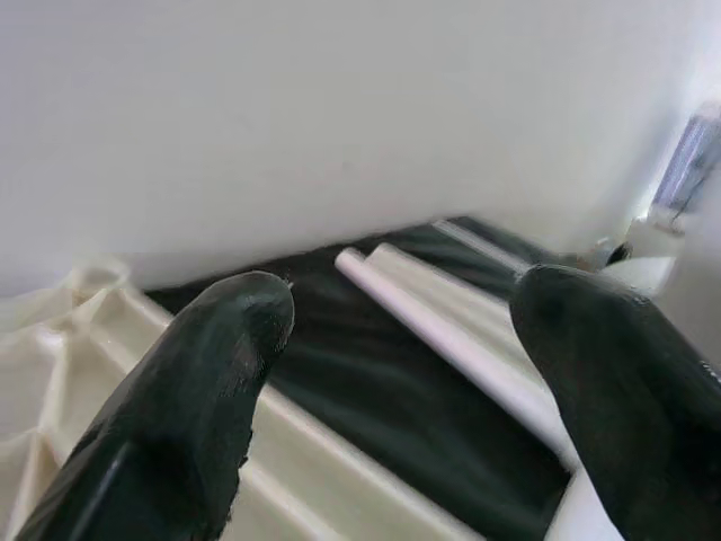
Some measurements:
Q: What's the camera's distance to point 475,434?
A: 41.6 centimeters
Q: Tell me the distance from the viewpoint to point 419,233.
A: 81.8 centimeters
Q: Say how far point 313,511 is from point 294,468.
A: 4.0 centimeters
Q: If I'm looking through this camera, how far away is point 313,511?
A: 31.7 centimeters
Q: Find out if point 499,147 is farther than 43 centimeters from the camera
Reply YES or NO.
A: YES
Q: how far is it point 499,147 to point 475,434
A: 64.4 centimeters
